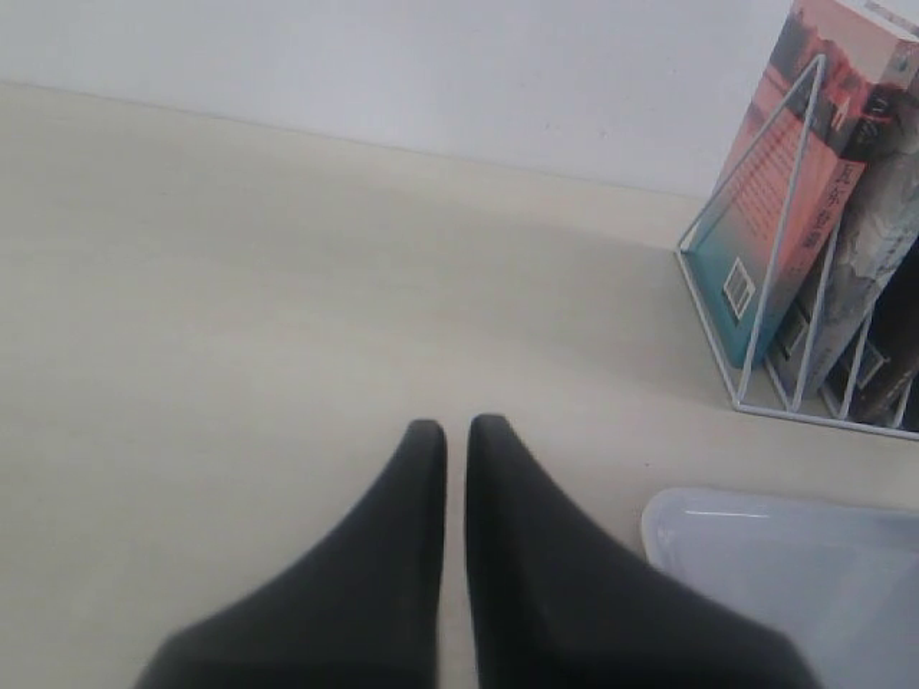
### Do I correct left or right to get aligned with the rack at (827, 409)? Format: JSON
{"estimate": "right"}

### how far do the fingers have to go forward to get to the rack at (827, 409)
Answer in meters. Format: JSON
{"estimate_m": 0.300}

